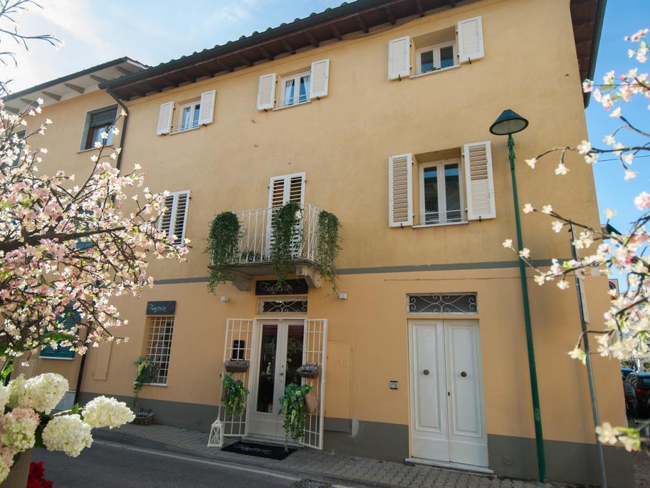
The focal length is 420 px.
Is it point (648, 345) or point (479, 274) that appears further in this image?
point (479, 274)

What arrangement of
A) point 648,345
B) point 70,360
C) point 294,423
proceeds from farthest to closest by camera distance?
point 70,360 → point 294,423 → point 648,345

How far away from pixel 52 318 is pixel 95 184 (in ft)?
5.31

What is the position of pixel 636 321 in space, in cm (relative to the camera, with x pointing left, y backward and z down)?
(-201, -277, 50)

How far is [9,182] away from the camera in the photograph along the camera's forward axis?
4273 mm

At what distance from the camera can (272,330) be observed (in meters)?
9.37

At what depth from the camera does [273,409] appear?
347 inches

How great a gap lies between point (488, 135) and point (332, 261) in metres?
3.90

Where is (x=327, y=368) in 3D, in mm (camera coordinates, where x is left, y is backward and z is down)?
(-53, -8329, 2451)

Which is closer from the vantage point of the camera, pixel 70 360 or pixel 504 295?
pixel 504 295

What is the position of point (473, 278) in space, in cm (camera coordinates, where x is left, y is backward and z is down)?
(-266, -765, 62)

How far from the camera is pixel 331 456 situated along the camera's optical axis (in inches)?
305

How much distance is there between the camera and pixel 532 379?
6.74m

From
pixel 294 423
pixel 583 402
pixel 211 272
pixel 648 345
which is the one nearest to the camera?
pixel 648 345

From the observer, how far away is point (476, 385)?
7303 mm

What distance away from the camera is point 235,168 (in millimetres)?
10897

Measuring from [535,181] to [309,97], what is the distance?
5553 millimetres

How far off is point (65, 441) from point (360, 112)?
28.8 ft

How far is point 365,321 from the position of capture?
8.28m

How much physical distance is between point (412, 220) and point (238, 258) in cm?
366

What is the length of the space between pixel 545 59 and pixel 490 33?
1.30 metres

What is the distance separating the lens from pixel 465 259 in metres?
7.77

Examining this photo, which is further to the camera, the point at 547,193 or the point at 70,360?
the point at 70,360
